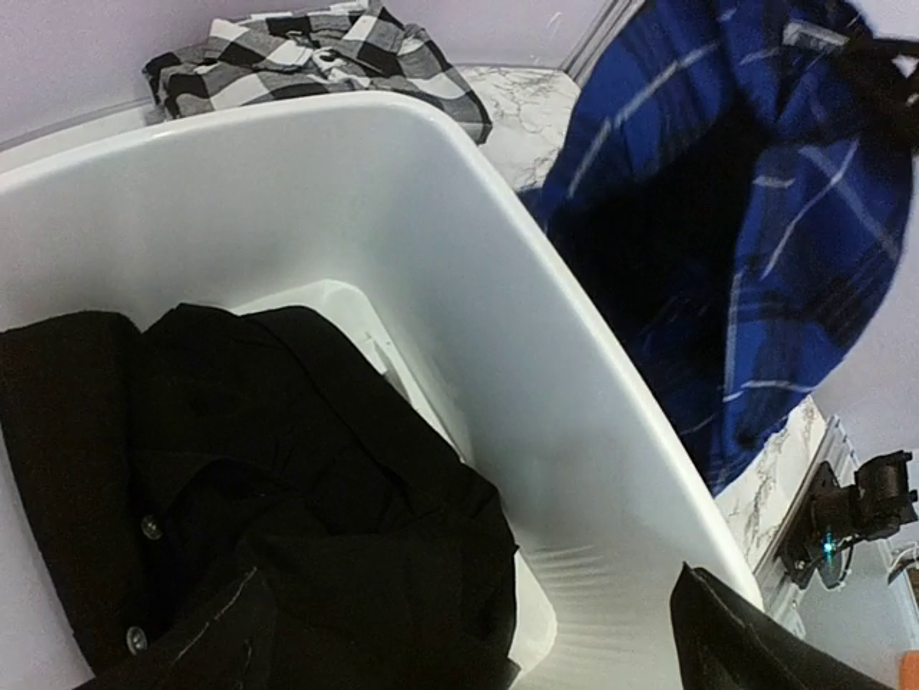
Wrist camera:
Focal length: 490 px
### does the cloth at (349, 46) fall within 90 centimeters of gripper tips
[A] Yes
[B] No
A

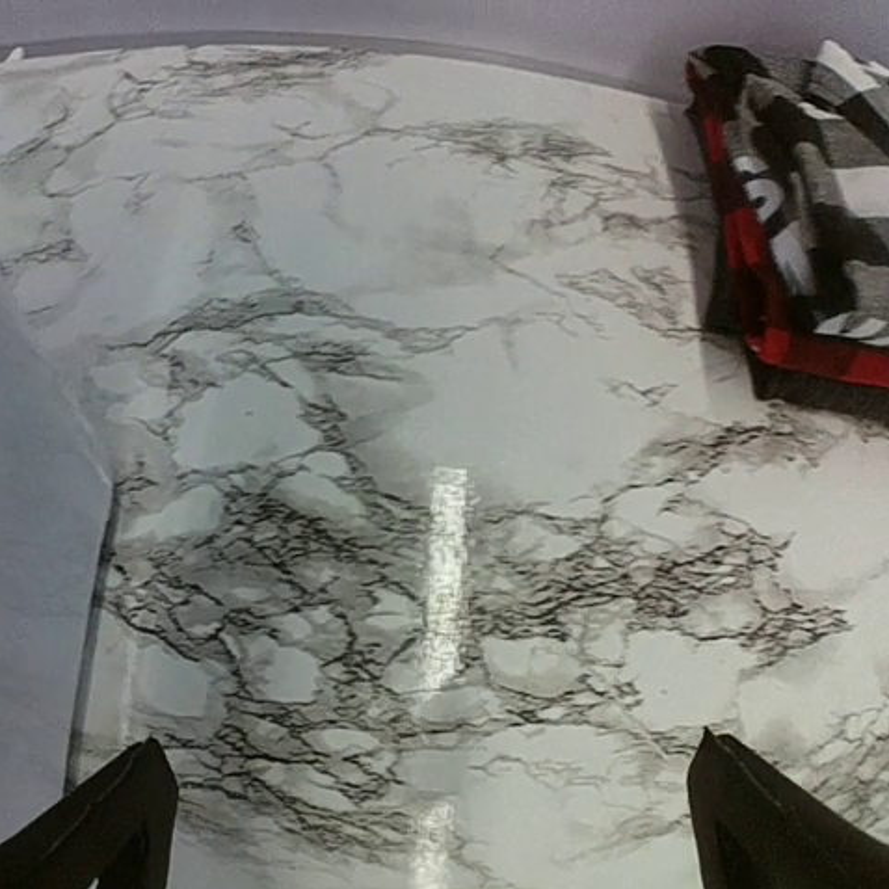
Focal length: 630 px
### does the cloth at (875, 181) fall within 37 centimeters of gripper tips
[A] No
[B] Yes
B

